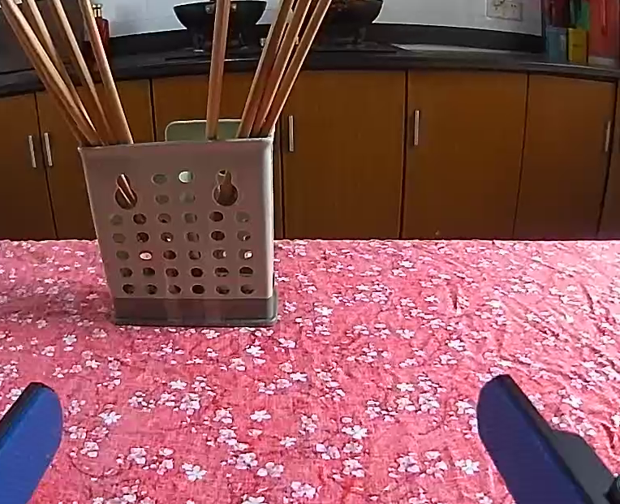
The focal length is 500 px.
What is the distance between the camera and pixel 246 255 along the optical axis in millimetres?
349

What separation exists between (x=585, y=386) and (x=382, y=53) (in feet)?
4.33

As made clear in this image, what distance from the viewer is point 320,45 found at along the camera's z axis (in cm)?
152.7

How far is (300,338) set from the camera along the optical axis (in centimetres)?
35.7

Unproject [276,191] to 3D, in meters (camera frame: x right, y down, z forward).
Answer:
(-0.101, -0.184, 1.511)

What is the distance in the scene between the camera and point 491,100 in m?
1.43

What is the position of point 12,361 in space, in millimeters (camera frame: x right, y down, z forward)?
(-214, 81, 311)

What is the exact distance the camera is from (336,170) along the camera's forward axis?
1.50m

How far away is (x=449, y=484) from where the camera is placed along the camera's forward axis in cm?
23.3

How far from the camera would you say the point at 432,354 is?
0.34 m

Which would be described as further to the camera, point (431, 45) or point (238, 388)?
point (431, 45)

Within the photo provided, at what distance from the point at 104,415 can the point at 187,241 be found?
131 millimetres

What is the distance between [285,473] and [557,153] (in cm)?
159.7

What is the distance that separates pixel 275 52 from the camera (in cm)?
27.7

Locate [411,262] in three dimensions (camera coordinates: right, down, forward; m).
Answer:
(0.097, 0.010, 0.469)

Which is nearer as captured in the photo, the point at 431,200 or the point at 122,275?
the point at 122,275

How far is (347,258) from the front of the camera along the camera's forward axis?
475 mm

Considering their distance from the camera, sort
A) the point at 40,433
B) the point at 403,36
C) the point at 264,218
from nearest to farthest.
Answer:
the point at 40,433
the point at 264,218
the point at 403,36

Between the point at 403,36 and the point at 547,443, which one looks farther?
the point at 403,36

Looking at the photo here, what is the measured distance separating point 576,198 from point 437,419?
63.23 inches

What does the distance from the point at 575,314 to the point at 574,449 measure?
1.149 feet

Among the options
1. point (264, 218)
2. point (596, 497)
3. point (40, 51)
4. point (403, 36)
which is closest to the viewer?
point (596, 497)

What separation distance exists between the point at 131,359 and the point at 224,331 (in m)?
0.07
